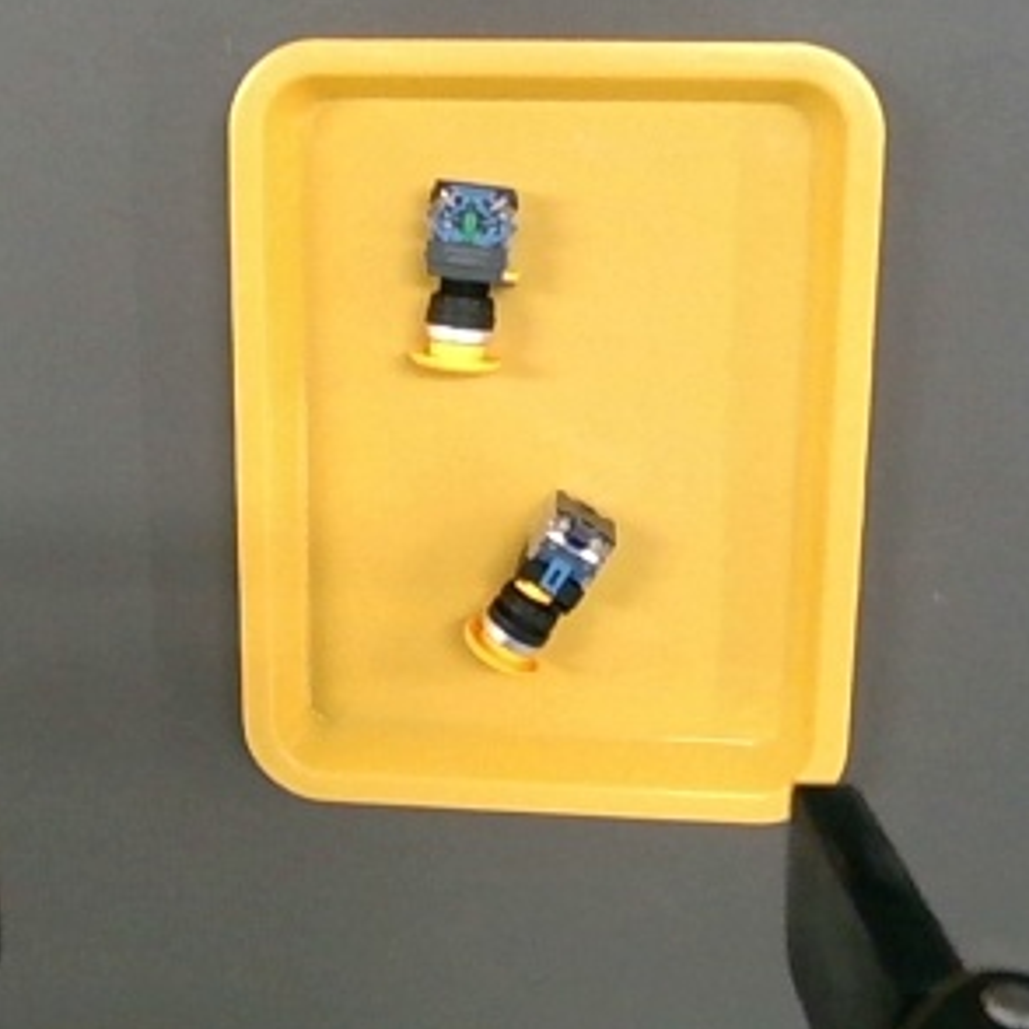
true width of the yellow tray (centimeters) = 26.5
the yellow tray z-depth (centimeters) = 58.9
